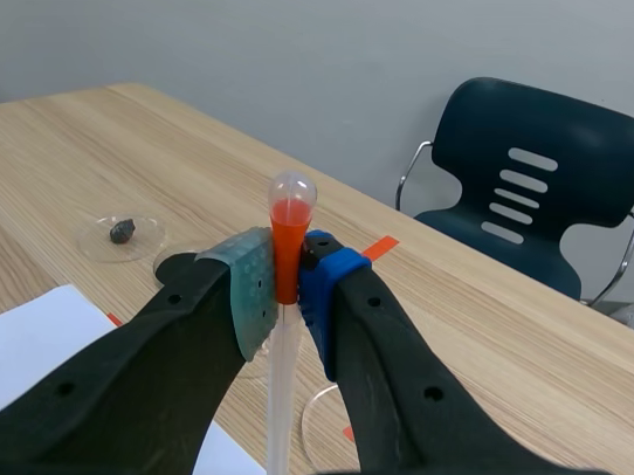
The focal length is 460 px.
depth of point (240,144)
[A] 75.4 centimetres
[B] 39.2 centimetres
A

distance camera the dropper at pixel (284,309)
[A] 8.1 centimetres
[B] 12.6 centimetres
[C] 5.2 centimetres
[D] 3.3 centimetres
B

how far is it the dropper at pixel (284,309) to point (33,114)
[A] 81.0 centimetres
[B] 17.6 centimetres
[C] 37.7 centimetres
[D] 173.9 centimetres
A

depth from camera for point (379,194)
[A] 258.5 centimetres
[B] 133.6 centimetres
B

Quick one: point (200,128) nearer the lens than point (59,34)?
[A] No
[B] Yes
B

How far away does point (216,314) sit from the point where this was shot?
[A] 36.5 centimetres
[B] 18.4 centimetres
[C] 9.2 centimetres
C

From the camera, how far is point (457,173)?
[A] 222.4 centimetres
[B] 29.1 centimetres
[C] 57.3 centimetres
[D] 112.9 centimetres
D

